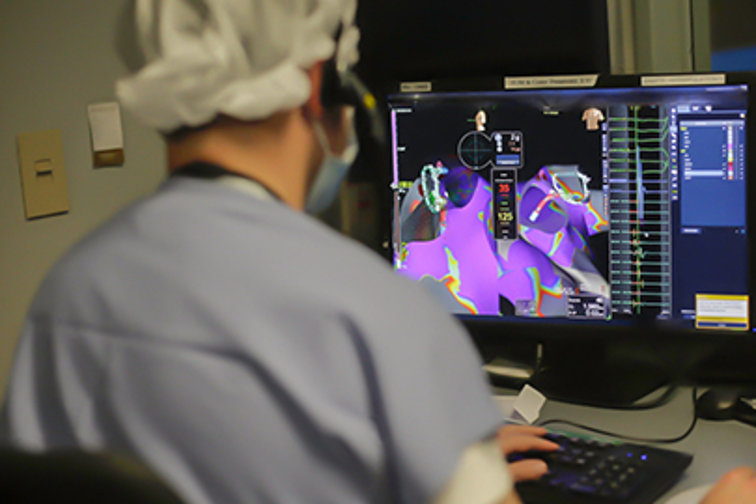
So how far is the monitor stand located at (596,374) from the light switch plate located at (43,172)? Answer in a sentence. -> The straight-line distance between the monitor stand located at (596,374) and the light switch plate located at (43,172) is 0.81m.
So how far is the spot at pixel (710,419) from the computer monitor located at (581,204)? Answer in a sentence. -> The straight-line distance between the spot at pixel (710,419) and the computer monitor located at (581,204) is 0.31m.
So how far is the spot at pixel (101,383) from the spot at pixel (587,299)? Answer in a sentence. -> The straight-line distance between the spot at pixel (101,383) and the spot at pixel (587,299) is 0.74m.
The light switch plate located at (43,172) — depth? Answer in a sentence. -> Seen from the camera, the light switch plate located at (43,172) lies at a depth of 1.71m.
